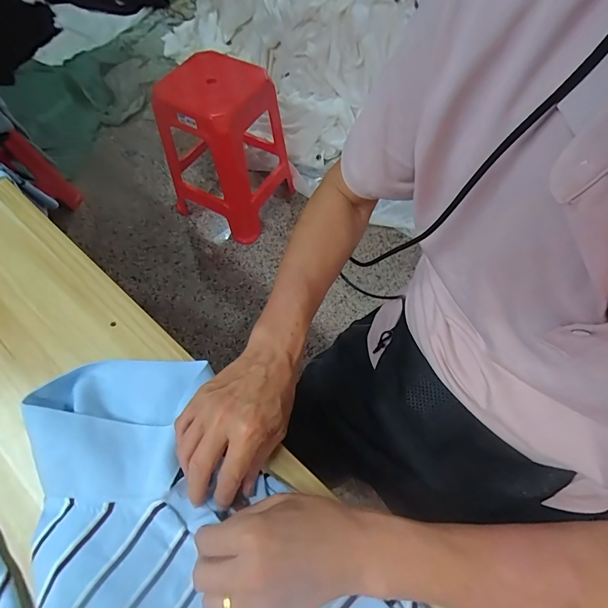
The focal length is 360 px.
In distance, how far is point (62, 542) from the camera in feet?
1.047

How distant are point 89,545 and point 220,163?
3.467ft

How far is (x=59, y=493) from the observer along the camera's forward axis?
0.337 m

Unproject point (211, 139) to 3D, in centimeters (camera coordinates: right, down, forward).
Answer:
(-27.5, -48.9, 107.6)

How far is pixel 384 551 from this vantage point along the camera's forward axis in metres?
0.284

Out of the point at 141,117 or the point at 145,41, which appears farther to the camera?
the point at 145,41

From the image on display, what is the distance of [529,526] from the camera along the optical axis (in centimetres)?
30.0

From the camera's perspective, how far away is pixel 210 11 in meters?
1.597

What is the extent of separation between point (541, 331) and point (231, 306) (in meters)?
1.067

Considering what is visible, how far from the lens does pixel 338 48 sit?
1303 millimetres

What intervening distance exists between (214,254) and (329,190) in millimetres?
975

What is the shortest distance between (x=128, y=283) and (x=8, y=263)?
0.806 meters

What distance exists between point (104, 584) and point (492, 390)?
1.257ft

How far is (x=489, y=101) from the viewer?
0.763 feet

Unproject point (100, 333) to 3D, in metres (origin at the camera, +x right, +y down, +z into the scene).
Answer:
(-0.248, 0.035, 0.442)

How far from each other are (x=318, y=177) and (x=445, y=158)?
128.3 cm

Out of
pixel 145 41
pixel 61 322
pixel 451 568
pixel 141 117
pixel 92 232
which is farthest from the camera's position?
pixel 145 41

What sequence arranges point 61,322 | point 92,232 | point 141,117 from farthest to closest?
point 141,117 → point 92,232 → point 61,322

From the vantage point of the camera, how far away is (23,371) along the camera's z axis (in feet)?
1.405

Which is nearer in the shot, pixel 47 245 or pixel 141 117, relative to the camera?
pixel 47 245

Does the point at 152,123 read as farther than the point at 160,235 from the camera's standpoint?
Yes

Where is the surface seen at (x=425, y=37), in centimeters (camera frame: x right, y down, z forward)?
(8.0, -17.4, 23.7)

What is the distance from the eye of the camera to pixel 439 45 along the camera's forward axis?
23.3 cm
